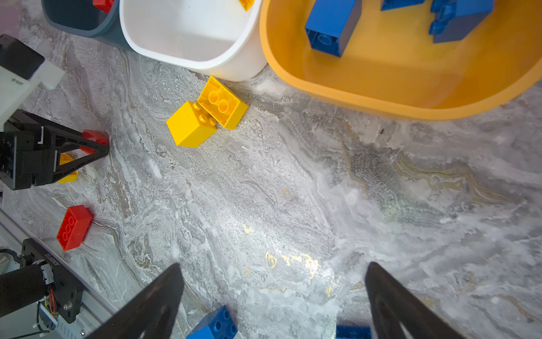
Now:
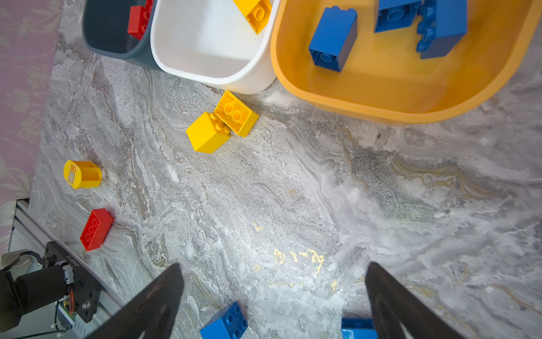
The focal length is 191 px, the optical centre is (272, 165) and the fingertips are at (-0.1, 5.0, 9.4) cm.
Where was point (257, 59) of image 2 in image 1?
[243, 40]
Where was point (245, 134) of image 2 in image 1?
[233, 127]
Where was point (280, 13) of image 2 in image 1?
out of view
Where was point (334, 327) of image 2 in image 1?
[328, 334]
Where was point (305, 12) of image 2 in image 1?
out of view
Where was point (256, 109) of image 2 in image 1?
[245, 99]
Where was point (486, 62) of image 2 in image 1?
[512, 48]
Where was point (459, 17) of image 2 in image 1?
out of view
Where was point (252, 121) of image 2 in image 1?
[241, 112]
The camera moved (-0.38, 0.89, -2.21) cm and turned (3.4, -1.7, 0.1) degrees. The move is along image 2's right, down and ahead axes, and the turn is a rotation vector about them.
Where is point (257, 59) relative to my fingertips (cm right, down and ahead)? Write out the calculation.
In image 1: (243, 40)
Lens distortion: small
Corrected for the turn = (243, 40) rotated by (-3.4, 1.7, -0.1) degrees = (250, 56)
Disparity in x = 250 - 257 = -7 px, too small to triangulate
Depth ~ 17.2 cm
Right of the camera ~ -1.4 cm
Down from the camera ~ -8.9 cm
From the fingertips = (right, down, depth) - fingertips = (-1.4, -8.9, 17.2) - (-0.1, 5.0, 9.4) = (-1.3, -13.9, 7.8) cm
Is that point where the fingertips would close? no
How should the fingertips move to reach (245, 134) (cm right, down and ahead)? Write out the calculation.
In image 1: (233, 127)
Lens distortion: small
Corrected for the turn = (233, 127) rotated by (-3.4, 1.7, -0.1) degrees = (239, 139)
Disparity in x = 239 - 245 = -6 px, too small to triangulate
Depth ~ 24.0 cm
Right of the camera ~ -3.4 cm
Down from the camera ~ -3.6 cm
From the fingertips = (right, down, depth) - fingertips = (-3.4, -3.6, 24.0) - (-0.1, 5.0, 9.4) = (-3.3, -8.6, 14.6) cm
Is that point where the fingertips would close? no
